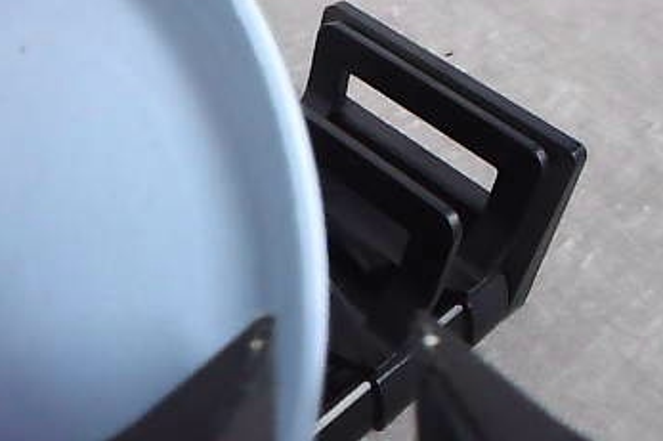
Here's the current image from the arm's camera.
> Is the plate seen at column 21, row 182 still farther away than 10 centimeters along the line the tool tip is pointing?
no
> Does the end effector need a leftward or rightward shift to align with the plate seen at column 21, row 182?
Looks like left.
